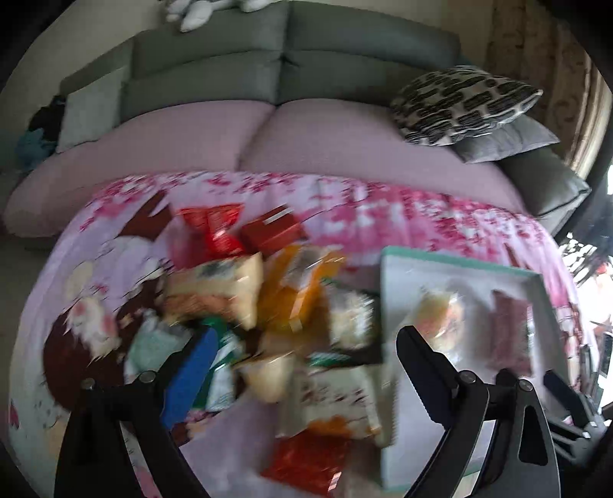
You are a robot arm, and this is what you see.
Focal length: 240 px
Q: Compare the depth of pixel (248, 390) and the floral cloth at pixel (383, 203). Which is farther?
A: The floral cloth at pixel (383, 203).
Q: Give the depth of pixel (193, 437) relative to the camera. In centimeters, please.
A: 13.8cm.
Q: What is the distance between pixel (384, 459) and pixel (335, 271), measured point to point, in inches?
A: 6.6in.
